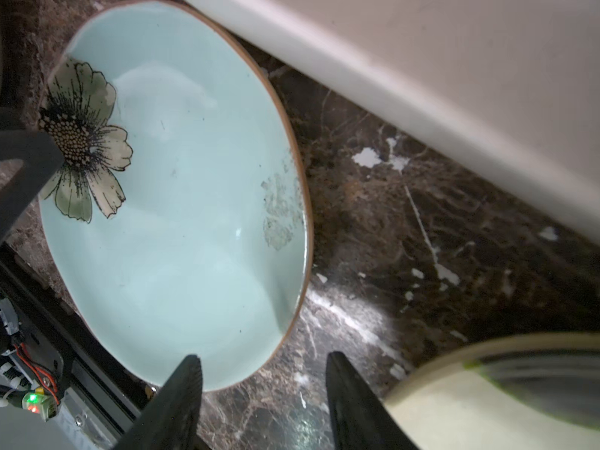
Query: Should the end effector go left or right so it's aligned with the bowl at pixel (176,214)? Answer in a sentence.
Result: With respect to the fingers, the bowl at pixel (176,214) is located on the left.
Query: how far till the fingertips are even with the bowl at pixel (176,214)
Answer in a sentence.
Result: Projected onto the approach axis, the distance from the fingertips to the bowl at pixel (176,214) comes to 73 mm.
Query: Where is the bowl at pixel (176,214) vertically relative to where my hand is pointing, in the wrist camera image? Answer in a sentence.
Result: From the hand camera's perspective, the bowl at pixel (176,214) is offset from the gripper centerline by 25 mm up.
